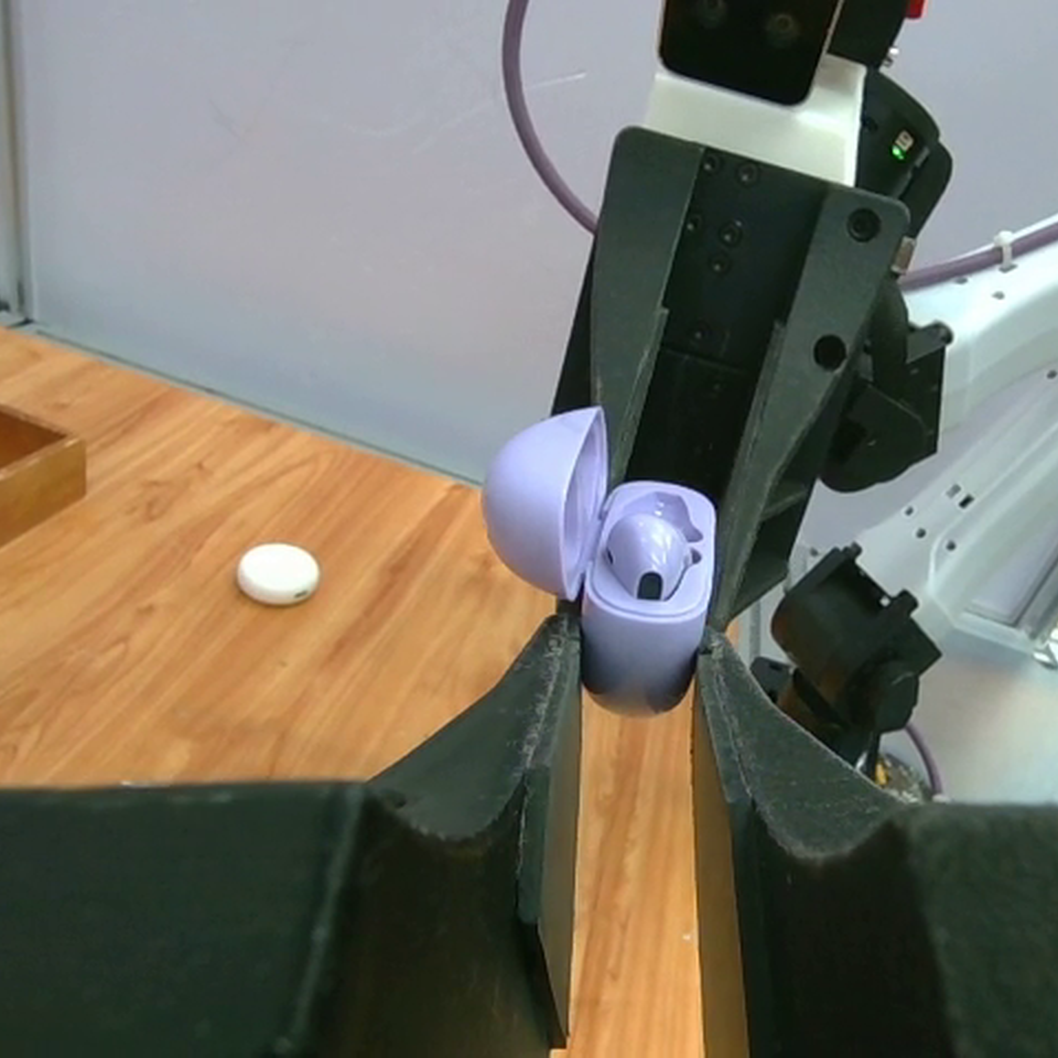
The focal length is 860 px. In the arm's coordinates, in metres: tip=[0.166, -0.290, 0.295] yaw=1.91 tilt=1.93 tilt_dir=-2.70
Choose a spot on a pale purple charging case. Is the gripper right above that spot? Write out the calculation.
Pale purple charging case: at (547, 512)
Spot straight below the gripper: (637, 643)
Offset right in the image ≈ -0.021 m
Offset up in the image ≈ -0.004 m
Image right, in the arm's axes = (cos(yaw), sin(yaw)) = (cos(1.91), sin(1.91)) = (-0.333, 0.943)
Image up, in the arm's axes = (-sin(yaw), cos(yaw)) = (-0.943, -0.333)
Move = offset right × image right + offset up × image up = -0.021 × (-0.333, 0.943) + (-0.004) × (-0.943, -0.333) = (0.011, -0.018) m
New position = tip + move = (0.166, -0.290) + (0.011, -0.018) = (0.177, -0.308) m
Length of the move = √(0.011² + (-0.018)²) = 0.021 m
Lined up (within 0.02 m)? 0.021 ≥ 0.02, so no
